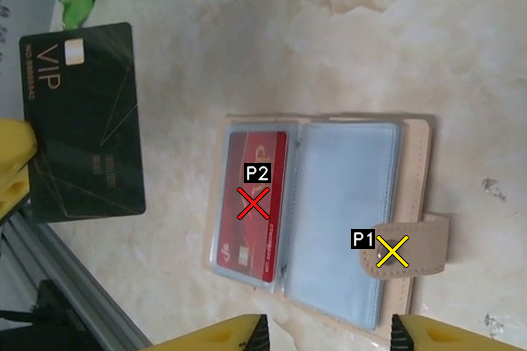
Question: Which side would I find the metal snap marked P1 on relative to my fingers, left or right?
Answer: right

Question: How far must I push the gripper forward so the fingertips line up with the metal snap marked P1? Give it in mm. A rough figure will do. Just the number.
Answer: 68

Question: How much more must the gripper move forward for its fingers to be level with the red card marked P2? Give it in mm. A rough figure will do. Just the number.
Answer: 153

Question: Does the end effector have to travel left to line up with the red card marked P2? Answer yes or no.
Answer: yes

